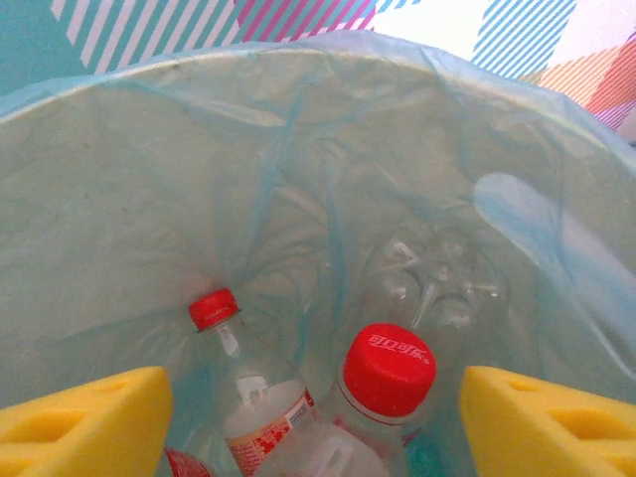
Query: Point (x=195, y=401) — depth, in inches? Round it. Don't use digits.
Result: Twelve inches
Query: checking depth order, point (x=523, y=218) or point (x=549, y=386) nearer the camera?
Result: Point (x=549, y=386)
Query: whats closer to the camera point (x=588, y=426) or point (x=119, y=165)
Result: Point (x=588, y=426)
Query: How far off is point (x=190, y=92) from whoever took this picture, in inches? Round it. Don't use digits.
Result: Six inches
